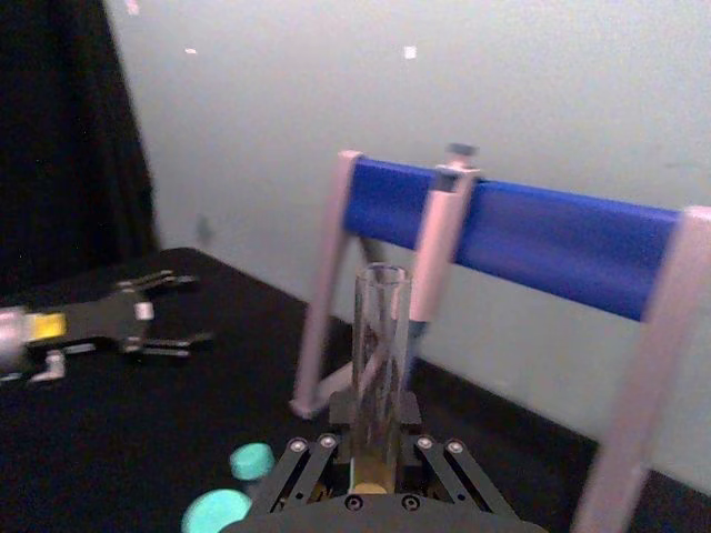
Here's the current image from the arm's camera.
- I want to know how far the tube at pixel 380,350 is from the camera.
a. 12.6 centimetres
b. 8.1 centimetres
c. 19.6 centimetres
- a
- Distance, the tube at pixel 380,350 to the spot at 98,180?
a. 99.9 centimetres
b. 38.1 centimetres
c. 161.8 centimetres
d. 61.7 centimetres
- a
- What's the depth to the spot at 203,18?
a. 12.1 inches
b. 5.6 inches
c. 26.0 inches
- c
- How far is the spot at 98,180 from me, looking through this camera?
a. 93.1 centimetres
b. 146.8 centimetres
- a
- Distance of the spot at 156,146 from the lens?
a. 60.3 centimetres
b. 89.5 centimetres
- b
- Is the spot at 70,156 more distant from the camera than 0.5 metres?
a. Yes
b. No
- a
